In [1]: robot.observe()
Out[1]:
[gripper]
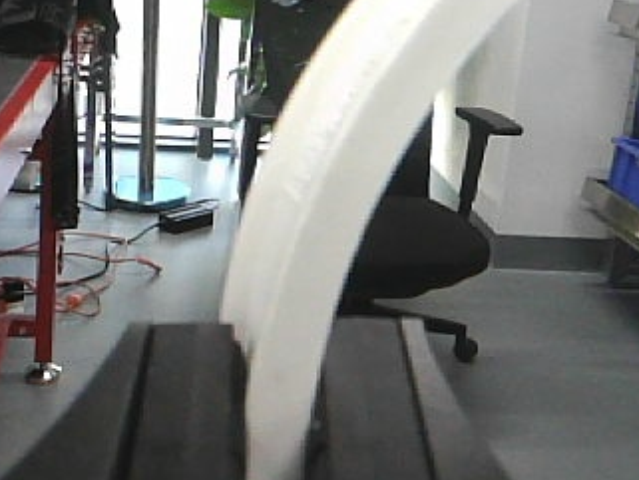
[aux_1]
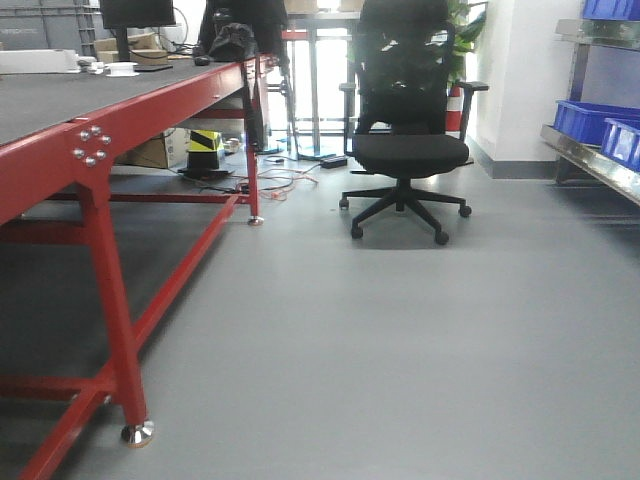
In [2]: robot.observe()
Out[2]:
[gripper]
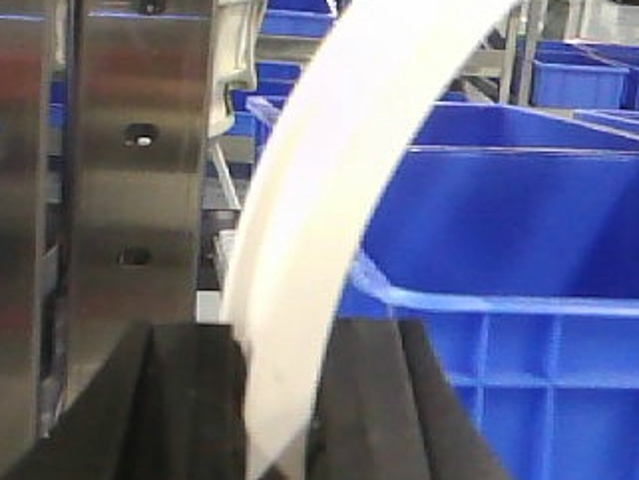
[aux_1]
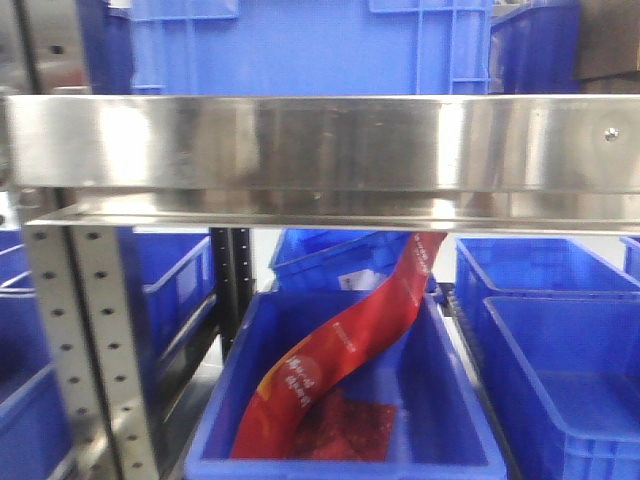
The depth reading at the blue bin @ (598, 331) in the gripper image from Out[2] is thirty-six centimetres.
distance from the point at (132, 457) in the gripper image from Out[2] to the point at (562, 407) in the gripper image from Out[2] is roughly twenty-nine centimetres
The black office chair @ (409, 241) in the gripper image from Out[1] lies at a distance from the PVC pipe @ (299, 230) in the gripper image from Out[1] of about two hundred three centimetres.
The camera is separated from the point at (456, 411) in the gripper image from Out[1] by ten centimetres.
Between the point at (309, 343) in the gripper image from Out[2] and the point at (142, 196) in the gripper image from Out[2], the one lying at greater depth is the point at (142, 196) in the gripper image from Out[2].
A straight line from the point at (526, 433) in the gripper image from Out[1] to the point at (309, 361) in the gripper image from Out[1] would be two hundred twenty centimetres long.
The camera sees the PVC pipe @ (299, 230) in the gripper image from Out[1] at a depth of nine centimetres.
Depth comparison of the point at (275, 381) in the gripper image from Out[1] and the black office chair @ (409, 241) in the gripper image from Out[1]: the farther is the black office chair @ (409, 241) in the gripper image from Out[1].
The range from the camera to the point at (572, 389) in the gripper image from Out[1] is two hundred forty-one centimetres.
